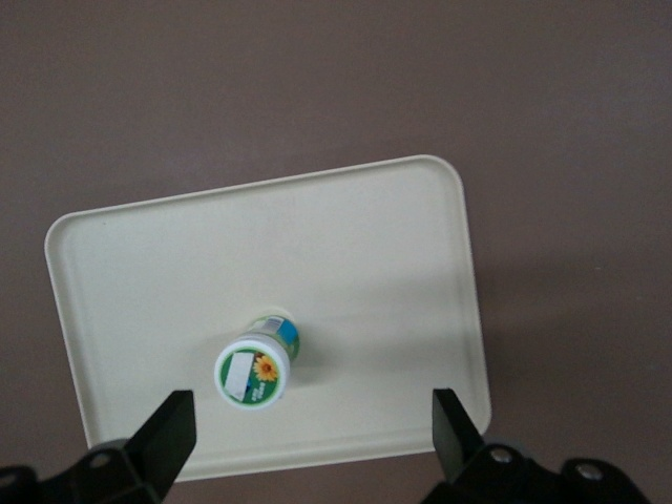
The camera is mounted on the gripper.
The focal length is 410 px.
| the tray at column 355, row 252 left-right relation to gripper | Right. |
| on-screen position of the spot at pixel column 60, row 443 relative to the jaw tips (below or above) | Below. |
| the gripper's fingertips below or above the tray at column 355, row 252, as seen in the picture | Below. |
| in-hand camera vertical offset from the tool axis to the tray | 1 in up. |
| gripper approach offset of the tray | 9 in. |
